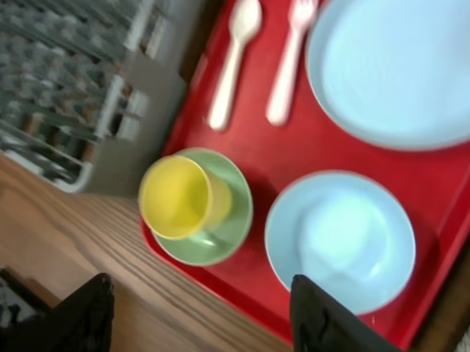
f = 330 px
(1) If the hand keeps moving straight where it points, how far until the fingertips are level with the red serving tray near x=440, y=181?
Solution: 188 mm
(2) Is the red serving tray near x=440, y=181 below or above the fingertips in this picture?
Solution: above
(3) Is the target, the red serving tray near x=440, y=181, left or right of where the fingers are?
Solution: right
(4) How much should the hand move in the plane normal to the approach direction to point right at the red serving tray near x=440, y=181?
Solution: right 211 mm, then down 59 mm
